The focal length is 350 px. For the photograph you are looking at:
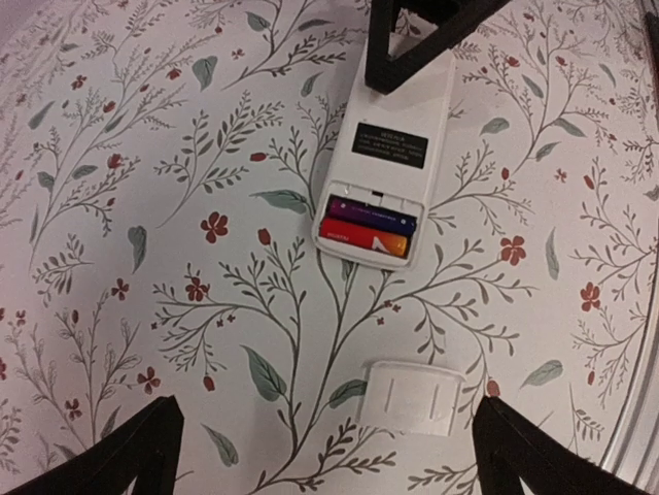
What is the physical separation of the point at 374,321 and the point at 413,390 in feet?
0.134

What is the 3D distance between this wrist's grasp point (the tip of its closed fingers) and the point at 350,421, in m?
0.076

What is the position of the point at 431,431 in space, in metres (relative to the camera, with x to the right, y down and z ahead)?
(0.053, 0.096, 0.155)

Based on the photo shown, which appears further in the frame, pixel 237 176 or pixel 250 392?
pixel 237 176

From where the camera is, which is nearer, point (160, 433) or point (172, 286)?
point (160, 433)

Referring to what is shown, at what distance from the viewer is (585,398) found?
0.155 metres

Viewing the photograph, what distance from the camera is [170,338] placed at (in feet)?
0.561

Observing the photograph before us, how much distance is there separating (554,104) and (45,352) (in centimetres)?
39.2

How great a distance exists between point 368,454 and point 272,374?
0.063 metres

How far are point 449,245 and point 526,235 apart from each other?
0.051 m

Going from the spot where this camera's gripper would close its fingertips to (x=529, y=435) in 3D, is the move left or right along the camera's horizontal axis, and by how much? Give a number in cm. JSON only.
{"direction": "right", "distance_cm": 4.9}

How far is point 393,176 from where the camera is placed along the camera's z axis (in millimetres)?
175

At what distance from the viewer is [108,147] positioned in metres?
0.206

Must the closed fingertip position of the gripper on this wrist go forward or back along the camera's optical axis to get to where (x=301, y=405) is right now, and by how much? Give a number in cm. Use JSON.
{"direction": "forward", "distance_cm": 6.9}

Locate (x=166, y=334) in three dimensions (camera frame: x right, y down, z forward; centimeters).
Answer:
(-8.6, 5.0, 17.2)

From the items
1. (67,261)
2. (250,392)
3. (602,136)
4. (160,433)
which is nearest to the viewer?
(160,433)

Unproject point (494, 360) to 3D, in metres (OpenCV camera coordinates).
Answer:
(0.089, 0.062, 0.165)

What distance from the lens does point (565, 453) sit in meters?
0.058

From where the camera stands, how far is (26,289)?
7.04 inches

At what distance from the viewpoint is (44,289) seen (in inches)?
7.04

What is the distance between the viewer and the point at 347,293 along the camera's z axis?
0.580ft

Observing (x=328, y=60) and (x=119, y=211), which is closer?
(x=119, y=211)

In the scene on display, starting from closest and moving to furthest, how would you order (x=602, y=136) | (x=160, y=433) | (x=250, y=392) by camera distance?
(x=160, y=433) < (x=250, y=392) < (x=602, y=136)

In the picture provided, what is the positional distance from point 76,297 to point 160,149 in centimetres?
10.8

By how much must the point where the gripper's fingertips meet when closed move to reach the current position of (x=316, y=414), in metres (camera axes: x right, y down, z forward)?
(-0.005, 0.032, 0.067)

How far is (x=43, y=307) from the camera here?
17.5 centimetres

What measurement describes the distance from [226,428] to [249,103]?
192mm
